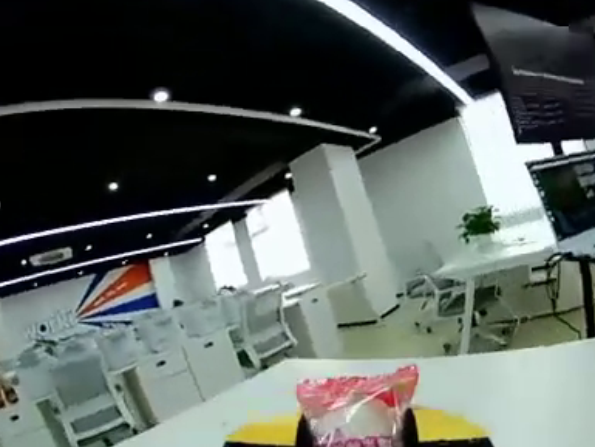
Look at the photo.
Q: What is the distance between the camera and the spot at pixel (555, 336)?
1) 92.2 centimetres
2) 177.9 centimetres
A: 2) 177.9 centimetres
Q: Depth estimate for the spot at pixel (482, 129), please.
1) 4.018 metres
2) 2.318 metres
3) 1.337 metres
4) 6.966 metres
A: 1) 4.018 metres
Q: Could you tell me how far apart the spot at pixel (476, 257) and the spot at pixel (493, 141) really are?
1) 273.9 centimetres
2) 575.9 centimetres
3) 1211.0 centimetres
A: 1) 273.9 centimetres
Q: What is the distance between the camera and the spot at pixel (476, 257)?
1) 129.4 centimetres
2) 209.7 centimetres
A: 2) 209.7 centimetres
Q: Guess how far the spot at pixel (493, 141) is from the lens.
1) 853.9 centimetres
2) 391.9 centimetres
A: 2) 391.9 centimetres
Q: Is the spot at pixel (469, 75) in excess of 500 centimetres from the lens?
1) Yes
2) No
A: 2) No
